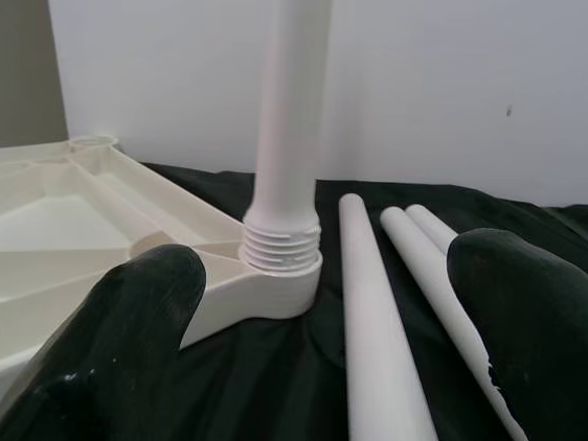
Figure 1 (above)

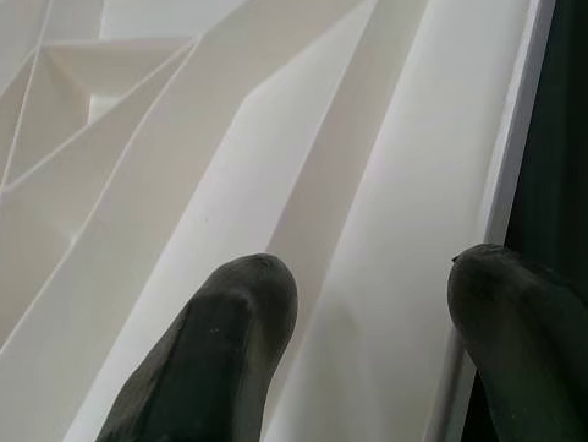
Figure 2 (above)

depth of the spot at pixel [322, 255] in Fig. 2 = 5.8in.
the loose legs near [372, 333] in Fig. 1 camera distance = 8.9in.
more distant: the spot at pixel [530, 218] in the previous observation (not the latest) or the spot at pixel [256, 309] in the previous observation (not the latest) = The spot at pixel [530, 218] in the previous observation (not the latest).
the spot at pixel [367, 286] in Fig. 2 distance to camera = 5.5in.
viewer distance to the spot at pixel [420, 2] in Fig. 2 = 7.3in.
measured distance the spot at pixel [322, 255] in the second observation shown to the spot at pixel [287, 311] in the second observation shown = 2.1in.
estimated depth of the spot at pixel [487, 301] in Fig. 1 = 3.4in.
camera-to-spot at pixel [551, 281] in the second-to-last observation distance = 2.8in.
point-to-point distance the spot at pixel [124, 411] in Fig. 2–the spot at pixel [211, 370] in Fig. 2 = 0.5in.
